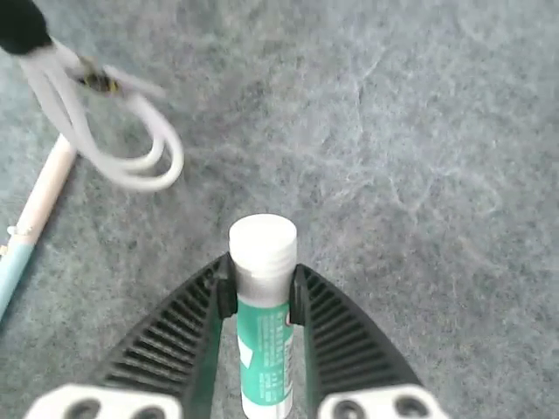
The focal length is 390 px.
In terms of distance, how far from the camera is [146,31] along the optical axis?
25.1 centimetres

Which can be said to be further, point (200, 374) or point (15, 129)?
point (15, 129)

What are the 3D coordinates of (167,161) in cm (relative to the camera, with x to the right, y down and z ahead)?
(-7.2, -2.9, 23.6)

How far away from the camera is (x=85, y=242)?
0.764ft

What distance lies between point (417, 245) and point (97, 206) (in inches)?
7.36

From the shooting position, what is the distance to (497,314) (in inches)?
8.17

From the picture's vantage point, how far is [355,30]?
23.9 cm

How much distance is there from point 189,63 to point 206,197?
86 millimetres

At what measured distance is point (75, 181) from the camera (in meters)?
0.239

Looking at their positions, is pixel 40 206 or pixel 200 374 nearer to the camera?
pixel 200 374

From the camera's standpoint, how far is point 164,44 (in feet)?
0.813

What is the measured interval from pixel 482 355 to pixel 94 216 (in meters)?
0.229

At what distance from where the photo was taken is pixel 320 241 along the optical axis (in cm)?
22.1

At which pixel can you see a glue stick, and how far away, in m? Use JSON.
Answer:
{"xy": [262, 261], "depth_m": 0.120}

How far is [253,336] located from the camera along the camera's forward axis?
132 mm

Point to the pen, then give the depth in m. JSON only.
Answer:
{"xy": [35, 213], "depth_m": 0.232}

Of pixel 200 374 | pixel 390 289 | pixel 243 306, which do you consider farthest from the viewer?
pixel 390 289

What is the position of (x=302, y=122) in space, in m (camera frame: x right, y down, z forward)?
(0.009, -0.052, 0.232)

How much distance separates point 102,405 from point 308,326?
0.168ft
